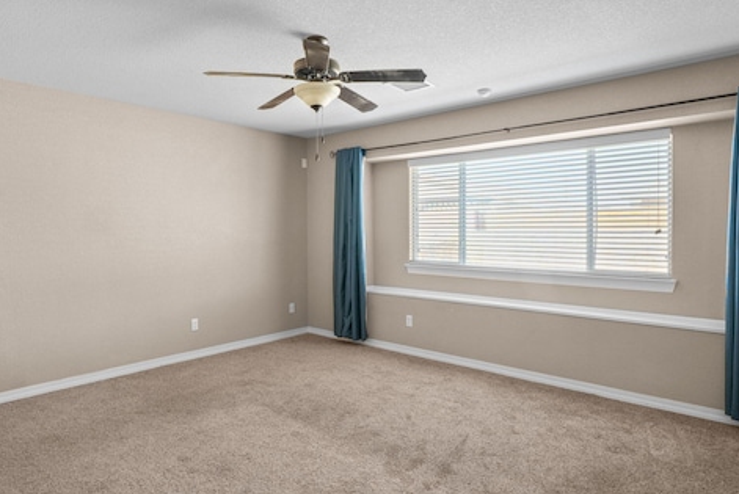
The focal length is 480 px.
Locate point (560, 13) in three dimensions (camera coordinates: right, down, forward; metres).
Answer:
(1.04, -1.28, 2.63)

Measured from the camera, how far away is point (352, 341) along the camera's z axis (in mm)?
5622

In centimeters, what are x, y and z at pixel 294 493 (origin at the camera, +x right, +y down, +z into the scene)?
(-39, 125, 244)

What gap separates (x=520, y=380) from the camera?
4.32 m

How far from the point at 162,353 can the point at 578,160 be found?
4.31 m

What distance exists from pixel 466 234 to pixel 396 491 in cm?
306

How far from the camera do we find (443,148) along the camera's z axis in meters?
4.87

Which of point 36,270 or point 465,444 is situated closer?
point 465,444

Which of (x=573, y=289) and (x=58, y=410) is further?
(x=573, y=289)

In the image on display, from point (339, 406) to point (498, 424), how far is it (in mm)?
1143

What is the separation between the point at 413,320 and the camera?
5.15 meters

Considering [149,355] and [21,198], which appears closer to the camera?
[21,198]

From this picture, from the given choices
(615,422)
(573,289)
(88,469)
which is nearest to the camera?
(88,469)

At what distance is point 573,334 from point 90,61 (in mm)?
4248

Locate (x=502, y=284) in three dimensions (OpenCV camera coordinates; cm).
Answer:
(129, 36, 474)

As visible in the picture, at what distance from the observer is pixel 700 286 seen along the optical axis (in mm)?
3686

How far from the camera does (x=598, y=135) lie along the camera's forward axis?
4106 millimetres

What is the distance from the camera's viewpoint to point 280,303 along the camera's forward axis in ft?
19.1

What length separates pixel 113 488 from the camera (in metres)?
2.44

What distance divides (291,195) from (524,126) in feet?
9.48

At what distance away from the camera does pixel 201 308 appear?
196 inches

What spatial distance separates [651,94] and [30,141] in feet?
15.9

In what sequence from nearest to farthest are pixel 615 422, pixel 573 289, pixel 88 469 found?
pixel 88 469 → pixel 615 422 → pixel 573 289
